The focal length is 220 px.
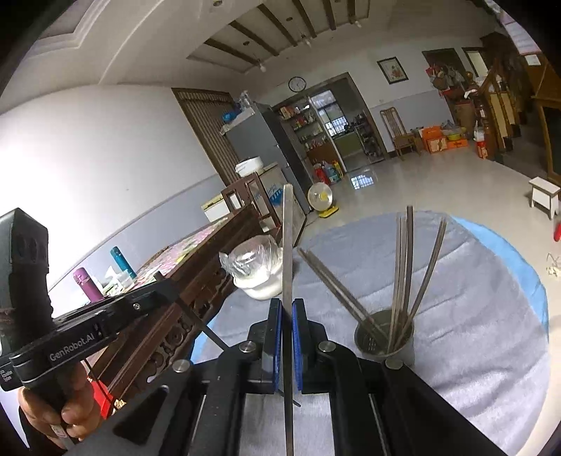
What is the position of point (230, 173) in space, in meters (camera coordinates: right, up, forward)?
(-0.739, 1.007, 2.766)

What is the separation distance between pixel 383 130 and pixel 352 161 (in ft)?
3.667

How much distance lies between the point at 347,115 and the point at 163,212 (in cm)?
429.4

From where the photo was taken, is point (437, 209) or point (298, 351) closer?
point (298, 351)

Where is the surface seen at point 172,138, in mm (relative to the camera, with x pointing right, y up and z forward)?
(-1280, 1248, 1997)

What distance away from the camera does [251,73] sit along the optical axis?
3.199 metres

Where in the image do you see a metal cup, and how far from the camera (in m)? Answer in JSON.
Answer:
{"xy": [384, 342], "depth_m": 0.262}

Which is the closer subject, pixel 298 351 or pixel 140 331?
pixel 298 351

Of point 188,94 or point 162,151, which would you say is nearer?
point 162,151

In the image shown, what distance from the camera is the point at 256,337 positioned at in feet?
0.301

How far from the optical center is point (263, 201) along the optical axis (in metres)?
1.812

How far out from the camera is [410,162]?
3112 mm

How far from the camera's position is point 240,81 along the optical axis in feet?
10.875

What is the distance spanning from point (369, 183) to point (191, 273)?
3186 millimetres

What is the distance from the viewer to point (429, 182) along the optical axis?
2155 mm

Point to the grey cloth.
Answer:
(473, 298)

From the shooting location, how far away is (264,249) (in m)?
0.587

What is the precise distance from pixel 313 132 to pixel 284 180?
2346 mm

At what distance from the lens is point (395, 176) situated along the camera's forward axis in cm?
290.9
